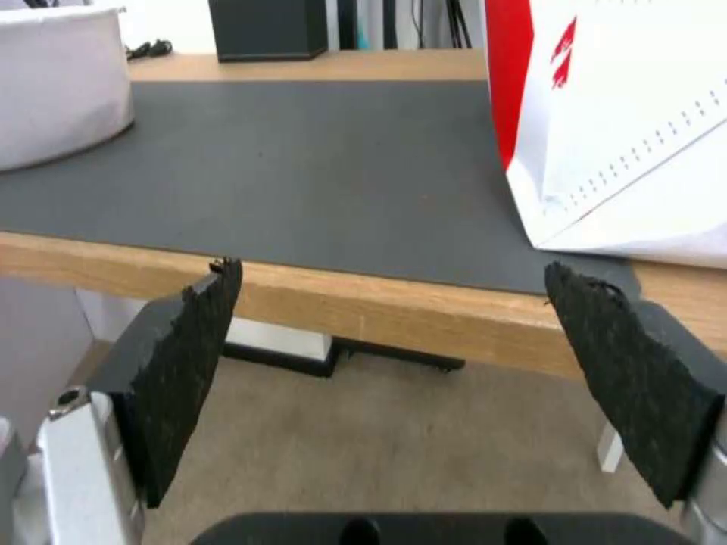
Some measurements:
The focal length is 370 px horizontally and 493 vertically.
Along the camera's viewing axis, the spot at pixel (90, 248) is 11 inches out.
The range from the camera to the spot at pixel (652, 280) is 8 inches.
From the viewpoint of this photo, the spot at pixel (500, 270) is 9 inches away.
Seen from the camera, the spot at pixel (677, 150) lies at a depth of 7 inches.
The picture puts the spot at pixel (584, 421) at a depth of 42 inches.
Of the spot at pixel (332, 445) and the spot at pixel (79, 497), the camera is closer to the spot at pixel (79, 497).
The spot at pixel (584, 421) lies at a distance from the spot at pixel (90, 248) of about 47 inches.
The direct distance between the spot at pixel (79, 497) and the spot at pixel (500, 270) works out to 8 inches.
